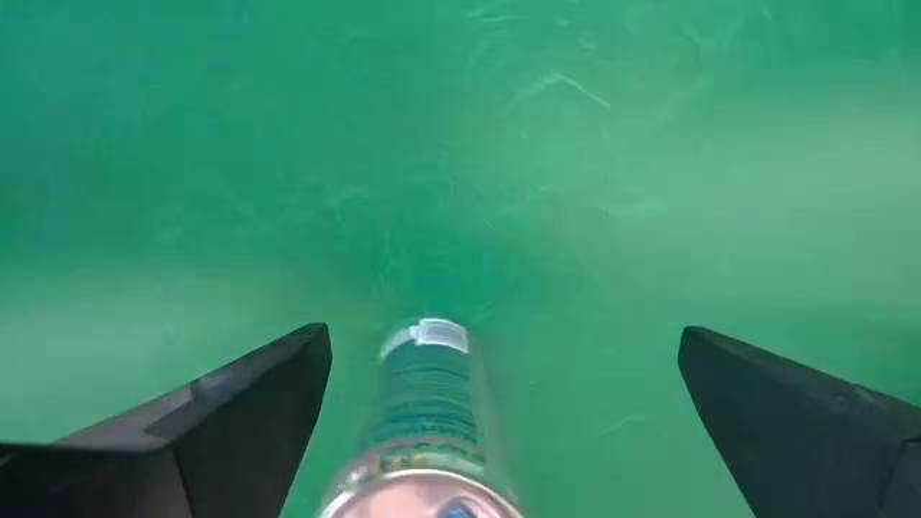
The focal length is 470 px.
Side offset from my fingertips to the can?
18 mm to the left
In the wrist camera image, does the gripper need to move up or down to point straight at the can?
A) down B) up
A) down
